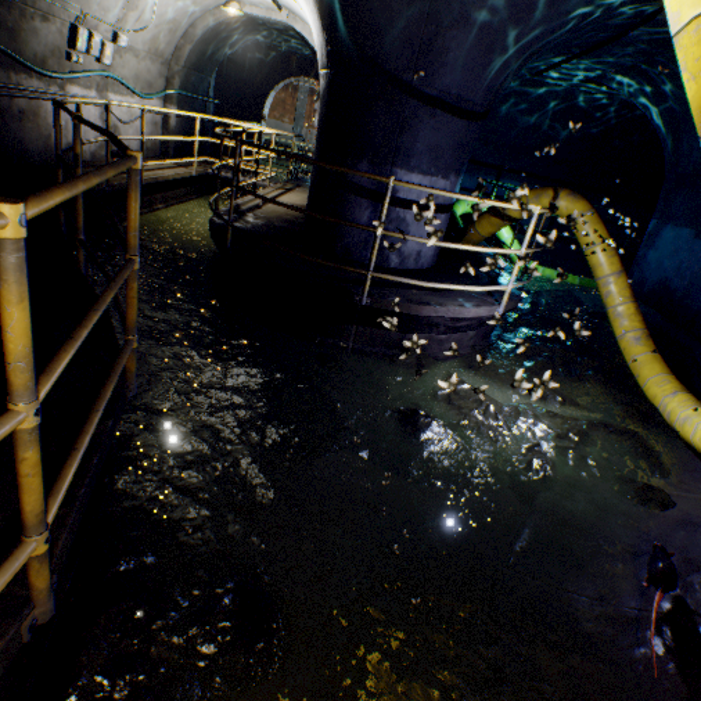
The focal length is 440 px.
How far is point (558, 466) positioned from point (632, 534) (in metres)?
0.81

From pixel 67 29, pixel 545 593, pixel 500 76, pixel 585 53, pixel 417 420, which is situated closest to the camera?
pixel 545 593

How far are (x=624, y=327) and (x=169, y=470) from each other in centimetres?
601

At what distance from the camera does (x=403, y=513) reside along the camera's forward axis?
11.4ft

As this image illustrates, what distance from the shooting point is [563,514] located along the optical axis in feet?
11.9

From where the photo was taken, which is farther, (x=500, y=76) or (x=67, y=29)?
(x=67, y=29)

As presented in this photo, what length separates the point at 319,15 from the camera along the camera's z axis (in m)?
5.19

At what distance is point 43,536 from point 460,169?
6088 mm

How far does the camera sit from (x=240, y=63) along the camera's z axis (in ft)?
50.6

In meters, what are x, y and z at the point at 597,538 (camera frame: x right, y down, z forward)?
(1.88, 1.41, 3.43)

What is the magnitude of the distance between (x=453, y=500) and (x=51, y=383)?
3.18m

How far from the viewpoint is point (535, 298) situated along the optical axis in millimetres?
9035

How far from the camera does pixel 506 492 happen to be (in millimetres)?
3942

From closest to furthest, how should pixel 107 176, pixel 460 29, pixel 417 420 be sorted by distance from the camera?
pixel 107 176
pixel 417 420
pixel 460 29

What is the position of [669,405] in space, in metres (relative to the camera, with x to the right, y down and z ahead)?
(3.64, 0.61, 5.04)

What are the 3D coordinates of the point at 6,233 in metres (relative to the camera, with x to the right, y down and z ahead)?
(-0.73, -0.25, 0.94)

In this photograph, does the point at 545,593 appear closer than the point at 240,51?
Yes

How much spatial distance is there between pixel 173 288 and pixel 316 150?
2865 millimetres

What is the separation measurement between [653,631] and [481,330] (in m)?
3.91

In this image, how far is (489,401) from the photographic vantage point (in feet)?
15.0

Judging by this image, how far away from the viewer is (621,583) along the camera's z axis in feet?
9.95

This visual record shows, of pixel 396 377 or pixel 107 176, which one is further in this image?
pixel 396 377

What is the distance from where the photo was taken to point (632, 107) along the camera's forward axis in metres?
11.0
